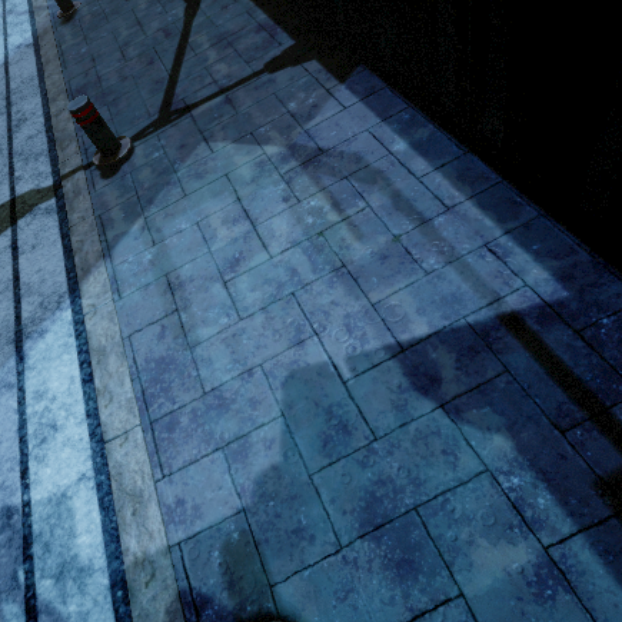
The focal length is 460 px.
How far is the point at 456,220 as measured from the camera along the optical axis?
3.26 m

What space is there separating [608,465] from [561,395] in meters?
0.39

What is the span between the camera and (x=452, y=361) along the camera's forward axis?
2659 mm

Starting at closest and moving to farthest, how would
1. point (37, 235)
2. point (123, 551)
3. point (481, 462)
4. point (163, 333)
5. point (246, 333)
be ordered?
point (481, 462), point (123, 551), point (246, 333), point (163, 333), point (37, 235)

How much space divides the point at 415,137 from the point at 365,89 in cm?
94

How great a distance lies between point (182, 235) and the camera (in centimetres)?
400

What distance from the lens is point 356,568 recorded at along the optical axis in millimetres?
2143

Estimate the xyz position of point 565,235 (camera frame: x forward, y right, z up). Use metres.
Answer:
(2.96, 1.59, 0.46)

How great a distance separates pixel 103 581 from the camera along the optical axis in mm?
2449

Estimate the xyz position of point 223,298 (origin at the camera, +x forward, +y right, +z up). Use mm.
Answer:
(3438, -655, 85)

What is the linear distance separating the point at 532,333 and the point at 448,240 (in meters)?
0.88

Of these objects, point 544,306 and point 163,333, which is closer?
point 544,306

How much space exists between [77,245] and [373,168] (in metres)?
2.77

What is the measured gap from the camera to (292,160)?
13.7 ft

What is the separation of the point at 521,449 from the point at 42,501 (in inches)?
115

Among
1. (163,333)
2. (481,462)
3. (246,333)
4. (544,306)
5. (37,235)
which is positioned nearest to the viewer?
(481,462)

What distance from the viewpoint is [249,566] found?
2272 mm

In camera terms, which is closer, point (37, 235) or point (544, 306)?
point (544, 306)

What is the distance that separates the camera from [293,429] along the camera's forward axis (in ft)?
8.74

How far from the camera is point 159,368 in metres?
3.21

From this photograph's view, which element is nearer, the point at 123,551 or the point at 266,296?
the point at 123,551

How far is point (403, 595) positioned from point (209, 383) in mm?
1711

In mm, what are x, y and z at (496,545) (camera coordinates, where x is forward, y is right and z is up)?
(2056, 867, -1096)
